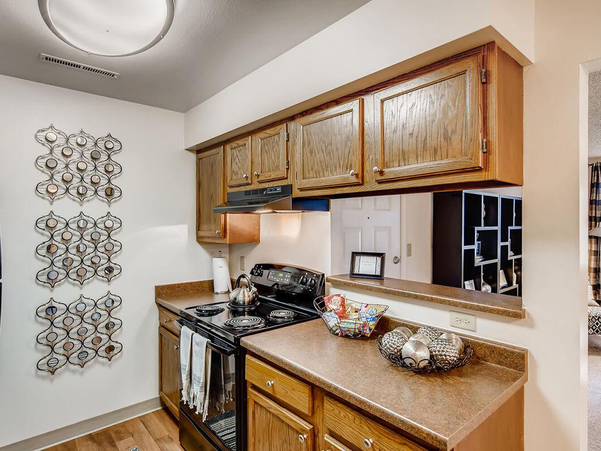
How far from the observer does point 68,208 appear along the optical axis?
96.7 inches

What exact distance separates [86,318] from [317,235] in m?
1.77

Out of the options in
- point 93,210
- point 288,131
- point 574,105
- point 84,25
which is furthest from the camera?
point 93,210

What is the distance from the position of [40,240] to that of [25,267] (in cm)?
19

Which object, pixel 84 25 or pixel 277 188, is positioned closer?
pixel 84 25

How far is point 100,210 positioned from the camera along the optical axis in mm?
2585

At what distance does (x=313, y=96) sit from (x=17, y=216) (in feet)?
6.74

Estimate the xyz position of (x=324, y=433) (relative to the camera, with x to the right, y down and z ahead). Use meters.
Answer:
(0.09, 0.78, 1.32)

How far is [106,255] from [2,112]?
1.10m

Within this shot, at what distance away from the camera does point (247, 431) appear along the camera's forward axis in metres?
1.71

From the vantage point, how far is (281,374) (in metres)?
1.48

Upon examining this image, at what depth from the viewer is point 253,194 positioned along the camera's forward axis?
228 cm

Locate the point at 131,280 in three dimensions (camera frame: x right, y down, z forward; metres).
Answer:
(-1.31, 0.42, 2.73)

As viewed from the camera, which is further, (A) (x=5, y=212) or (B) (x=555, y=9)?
(A) (x=5, y=212)

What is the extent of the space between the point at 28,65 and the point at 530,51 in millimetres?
2610

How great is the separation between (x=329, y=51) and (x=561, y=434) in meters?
1.81

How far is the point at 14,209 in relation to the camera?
7.46ft

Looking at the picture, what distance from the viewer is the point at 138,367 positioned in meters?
2.76

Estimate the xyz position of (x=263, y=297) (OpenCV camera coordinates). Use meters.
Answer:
(-0.27, 0.52, 2.55)

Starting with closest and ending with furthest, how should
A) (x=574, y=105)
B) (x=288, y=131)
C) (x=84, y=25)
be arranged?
1. (x=574, y=105)
2. (x=84, y=25)
3. (x=288, y=131)

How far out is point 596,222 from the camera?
4822mm

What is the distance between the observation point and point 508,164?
1.26 m

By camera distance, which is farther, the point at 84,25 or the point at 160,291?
the point at 160,291
